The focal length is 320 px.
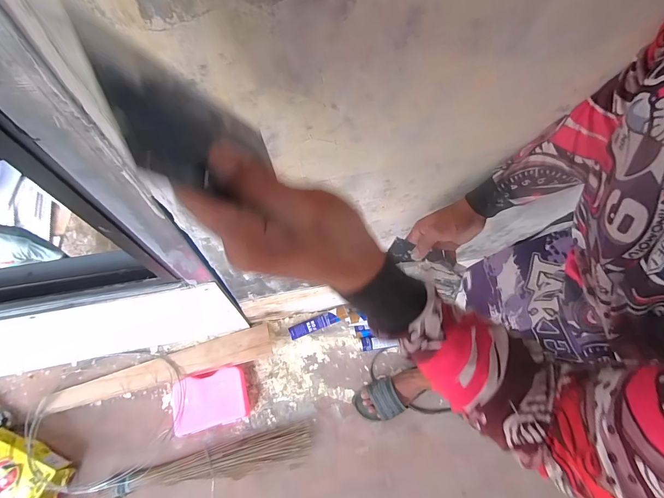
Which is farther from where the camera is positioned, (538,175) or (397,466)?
(397,466)

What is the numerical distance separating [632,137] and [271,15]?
29.5 cm

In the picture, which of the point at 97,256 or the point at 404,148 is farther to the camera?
the point at 97,256

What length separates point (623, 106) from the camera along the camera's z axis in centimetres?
33.8

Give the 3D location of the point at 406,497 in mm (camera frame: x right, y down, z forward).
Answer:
(225, 751, 976)

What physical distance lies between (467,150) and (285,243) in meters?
0.349

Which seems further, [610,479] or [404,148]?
[404,148]

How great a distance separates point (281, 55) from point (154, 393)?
1.146 meters

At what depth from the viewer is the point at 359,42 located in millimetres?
248

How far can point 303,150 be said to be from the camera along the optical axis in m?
0.352

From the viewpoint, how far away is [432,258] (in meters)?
0.543

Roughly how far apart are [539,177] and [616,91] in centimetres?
11.3

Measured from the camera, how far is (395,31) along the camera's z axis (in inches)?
9.69

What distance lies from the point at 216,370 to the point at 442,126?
3.312 feet

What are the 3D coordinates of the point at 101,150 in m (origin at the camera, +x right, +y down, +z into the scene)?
(-0.203, -0.087, 0.284)

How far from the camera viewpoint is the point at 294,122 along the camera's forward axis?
312 millimetres

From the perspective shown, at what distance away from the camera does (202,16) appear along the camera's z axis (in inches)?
8.22

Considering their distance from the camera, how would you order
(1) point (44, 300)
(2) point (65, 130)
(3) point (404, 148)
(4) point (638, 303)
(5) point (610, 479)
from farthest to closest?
(1) point (44, 300)
(3) point (404, 148)
(2) point (65, 130)
(4) point (638, 303)
(5) point (610, 479)

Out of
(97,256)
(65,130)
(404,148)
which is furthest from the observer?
(97,256)

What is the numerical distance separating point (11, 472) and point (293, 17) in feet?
4.394

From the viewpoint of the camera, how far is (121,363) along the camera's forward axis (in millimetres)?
1064

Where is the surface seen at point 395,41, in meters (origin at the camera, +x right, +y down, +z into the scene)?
(0.050, -0.163, 0.254)

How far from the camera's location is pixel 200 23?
212 millimetres
